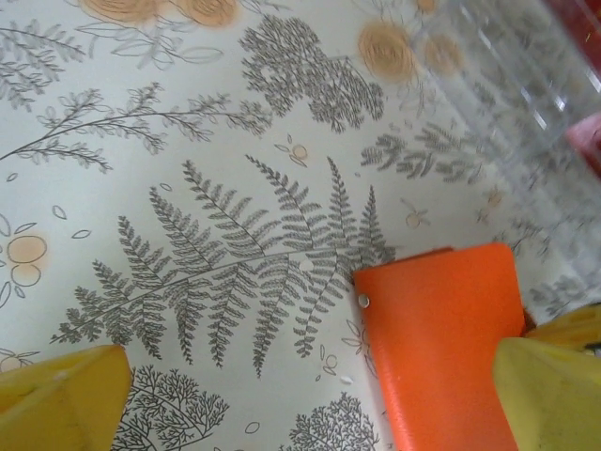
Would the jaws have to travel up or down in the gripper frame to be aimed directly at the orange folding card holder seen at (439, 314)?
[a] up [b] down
b
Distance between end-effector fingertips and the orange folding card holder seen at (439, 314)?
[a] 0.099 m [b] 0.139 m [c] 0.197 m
a
